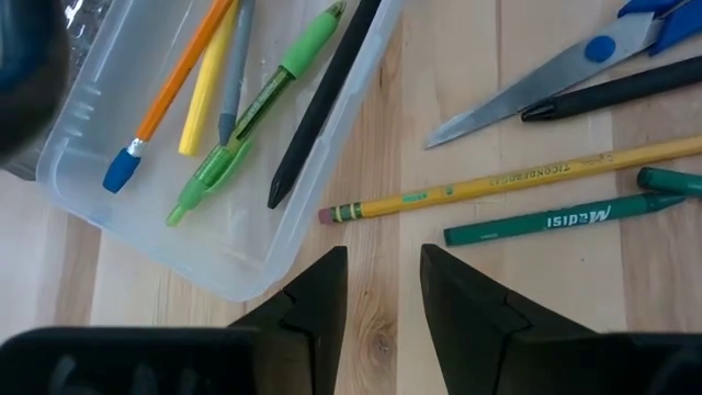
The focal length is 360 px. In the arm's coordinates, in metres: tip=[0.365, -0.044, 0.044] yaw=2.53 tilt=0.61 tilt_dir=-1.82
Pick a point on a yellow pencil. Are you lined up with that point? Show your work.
Yellow pencil: pixel (516, 180)
Going straight down, the gripper lands at: (405, 268)
Error right in the image ≈ 0.048 m
Error up in the image ≈ 0.036 m
Image right, in the arm's axes = (cos(yaw), sin(yaw)) = (cos(2.53), sin(2.53)) = (-0.819, 0.574)
Image up, in the arm's axes = (-sin(yaw), cos(yaw)) = (-0.574, -0.819)
Move = error right × image right + error up × image up = 0.048 × (-0.819, 0.574) + 0.036 × (-0.574, -0.819) = (-0.060, -0.002) m
Target = tip + move = (0.365, -0.044) + (-0.060, -0.002) = (0.305, -0.046) m
Distance to move = √((-0.060)² + (-0.002)²) = 0.060 m
Lined up (within 0.02 m)? 0.060 ≥ 0.02, so no
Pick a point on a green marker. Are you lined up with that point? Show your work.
Green marker: pixel (548, 219)
Going straight down, the gripper lands at: (405, 268)
Error right in the image ≈ 0.059 m
Error up in the image ≈ 0.018 m
Image right, in the arm's axes = (cos(yaw), sin(yaw)) = (cos(2.53), sin(2.53)) = (-0.819, 0.574)
Image up, in the arm's axes = (-sin(yaw), cos(yaw)) = (-0.574, -0.819)
Move = error right × image right + error up × image up = 0.059 × (-0.819, 0.574) + 0.018 × (-0.574, -0.819) = (-0.059, 0.019) m
Target = tip + move = (0.365, -0.044) + (-0.059, 0.019) = (0.306, -0.025) m
Distance to move = √((-0.059)² + 0.019²) = 0.062 m
Lined up (within 0.02 m)? 0.062 ≥ 0.02, so no
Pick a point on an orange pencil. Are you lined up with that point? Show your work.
Orange pencil: pixel (169, 88)
Going straight down, the gripper lands at: (405, 268)
Error right in the image ≈ -0.118 m
Error up in the image ≈ 0.093 m
Image right, in the arm's axes = (cos(yaw), sin(yaw)) = (cos(2.53), sin(2.53)) = (-0.819, 0.574)
Image up, in the arm's axes = (-sin(yaw), cos(yaw)) = (-0.574, -0.819)
Move = error right × image right + error up × image up = -0.118 × (-0.819, 0.574) + 0.093 × (-0.574, -0.819) = (0.043, -0.144) m
Target = tip + move = (0.365, -0.044) + (0.043, -0.144) = (0.408, -0.188) m
Distance to move = √(0.043² + (-0.144)²) = 0.150 m
Lined up (within 0.02 m)? 0.150 ≥ 0.02, so no
